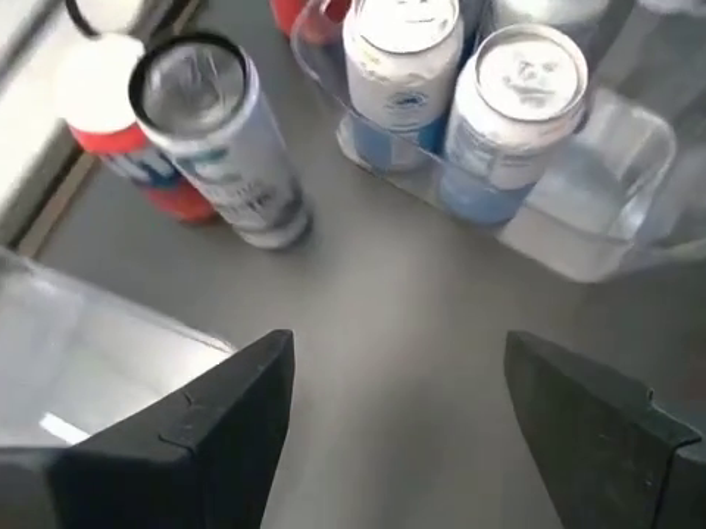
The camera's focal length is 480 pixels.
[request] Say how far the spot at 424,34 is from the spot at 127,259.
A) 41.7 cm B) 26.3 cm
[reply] B
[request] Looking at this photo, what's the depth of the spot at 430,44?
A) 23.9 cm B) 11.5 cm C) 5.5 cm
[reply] A
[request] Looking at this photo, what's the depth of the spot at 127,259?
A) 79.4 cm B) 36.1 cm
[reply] B
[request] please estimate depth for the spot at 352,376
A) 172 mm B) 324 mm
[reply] B
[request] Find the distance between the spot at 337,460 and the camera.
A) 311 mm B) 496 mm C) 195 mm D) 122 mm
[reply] A
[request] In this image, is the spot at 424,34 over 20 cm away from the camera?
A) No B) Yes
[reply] B
